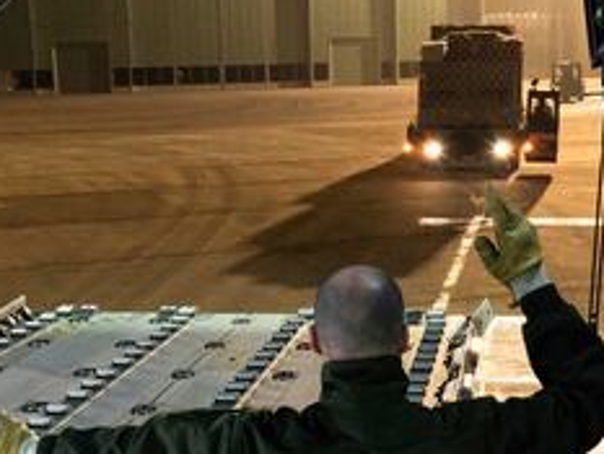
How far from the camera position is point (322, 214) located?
13379 millimetres

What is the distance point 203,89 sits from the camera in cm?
2877

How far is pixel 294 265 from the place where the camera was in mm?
11001

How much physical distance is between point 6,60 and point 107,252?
17808 mm

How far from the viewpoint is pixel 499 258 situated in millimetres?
2749

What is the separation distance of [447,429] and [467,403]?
121 mm

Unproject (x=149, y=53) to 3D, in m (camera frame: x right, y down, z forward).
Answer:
(-3.88, -4.38, 28.54)

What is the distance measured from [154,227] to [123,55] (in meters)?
16.3

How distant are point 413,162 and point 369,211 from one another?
12.7ft

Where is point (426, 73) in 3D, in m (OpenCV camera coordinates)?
(1.84, -2.23, 16.20)

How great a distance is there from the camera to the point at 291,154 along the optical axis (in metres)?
18.1

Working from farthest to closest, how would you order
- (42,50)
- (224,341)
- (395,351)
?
(42,50) > (224,341) > (395,351)

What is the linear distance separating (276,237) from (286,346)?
21.5ft

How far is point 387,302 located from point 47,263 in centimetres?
962

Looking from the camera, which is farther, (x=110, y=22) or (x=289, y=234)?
(x=110, y=22)

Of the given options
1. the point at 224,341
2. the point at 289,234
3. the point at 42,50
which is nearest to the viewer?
the point at 224,341

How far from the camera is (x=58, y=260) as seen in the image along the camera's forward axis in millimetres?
11515

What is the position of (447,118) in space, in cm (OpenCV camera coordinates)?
(214, -159, 1615)

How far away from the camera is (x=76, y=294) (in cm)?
1022

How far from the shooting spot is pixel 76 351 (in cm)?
586

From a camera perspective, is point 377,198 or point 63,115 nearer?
point 377,198

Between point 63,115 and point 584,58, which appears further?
point 584,58

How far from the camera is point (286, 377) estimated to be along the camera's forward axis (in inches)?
204
